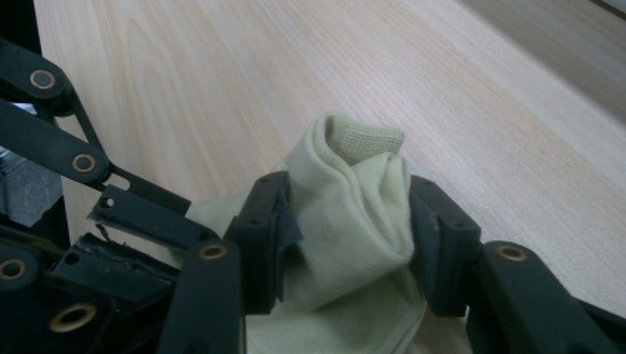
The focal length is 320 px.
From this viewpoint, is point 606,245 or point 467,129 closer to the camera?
point 606,245

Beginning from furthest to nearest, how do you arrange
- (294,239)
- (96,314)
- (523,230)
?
(523,230) → (294,239) → (96,314)

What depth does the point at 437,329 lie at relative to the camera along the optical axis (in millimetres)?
87

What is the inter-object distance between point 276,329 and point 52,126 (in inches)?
3.22

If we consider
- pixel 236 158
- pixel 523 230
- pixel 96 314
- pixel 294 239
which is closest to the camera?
pixel 96 314

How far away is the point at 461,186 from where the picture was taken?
112 millimetres

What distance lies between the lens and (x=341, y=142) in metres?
0.089

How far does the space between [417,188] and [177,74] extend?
0.146 metres

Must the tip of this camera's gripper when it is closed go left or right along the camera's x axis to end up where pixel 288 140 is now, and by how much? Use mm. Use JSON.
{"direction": "left", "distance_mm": 19}

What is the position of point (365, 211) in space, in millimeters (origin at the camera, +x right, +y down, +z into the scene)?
(13, 8, 77)

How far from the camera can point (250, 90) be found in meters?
0.155

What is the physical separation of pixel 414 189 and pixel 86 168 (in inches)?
3.44

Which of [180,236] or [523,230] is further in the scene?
[523,230]

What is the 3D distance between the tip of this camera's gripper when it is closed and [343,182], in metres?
0.035

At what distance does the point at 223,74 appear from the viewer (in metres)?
0.163

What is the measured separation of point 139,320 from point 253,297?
0.020m

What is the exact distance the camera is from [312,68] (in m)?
0.149

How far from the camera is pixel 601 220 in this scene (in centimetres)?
9.8

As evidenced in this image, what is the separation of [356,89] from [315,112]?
2.1 cm

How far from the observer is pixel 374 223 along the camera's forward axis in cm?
7.6

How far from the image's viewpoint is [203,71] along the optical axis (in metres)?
0.168

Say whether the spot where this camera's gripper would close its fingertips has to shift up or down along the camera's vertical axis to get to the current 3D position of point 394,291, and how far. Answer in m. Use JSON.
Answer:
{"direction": "down", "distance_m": 0.024}

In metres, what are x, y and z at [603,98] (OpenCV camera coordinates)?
(0.100, -0.027, 0.110)

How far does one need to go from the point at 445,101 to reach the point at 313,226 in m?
0.081

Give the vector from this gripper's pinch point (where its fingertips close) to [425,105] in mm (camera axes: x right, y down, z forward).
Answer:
(36, -35, 15)

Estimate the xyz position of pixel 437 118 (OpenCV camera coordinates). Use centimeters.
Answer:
(4.8, -2.2, 12.4)

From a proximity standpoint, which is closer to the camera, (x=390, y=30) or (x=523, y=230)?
(x=523, y=230)
